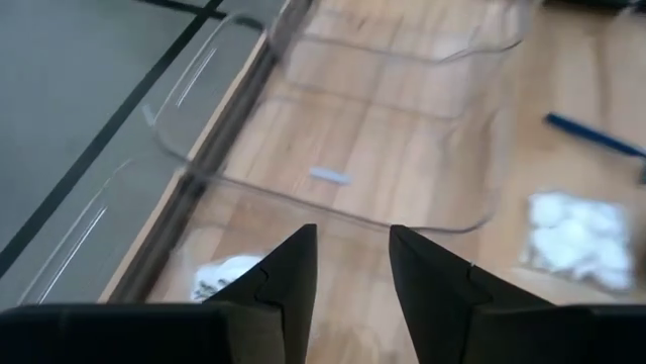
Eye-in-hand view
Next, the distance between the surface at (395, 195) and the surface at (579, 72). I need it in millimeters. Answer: Just about 293 millimetres.
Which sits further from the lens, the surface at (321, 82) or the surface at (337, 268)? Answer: It's the surface at (321, 82).
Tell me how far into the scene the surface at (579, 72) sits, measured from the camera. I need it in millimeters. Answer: I'd estimate 397 millimetres.
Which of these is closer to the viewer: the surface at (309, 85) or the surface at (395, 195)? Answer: Going with the surface at (395, 195).
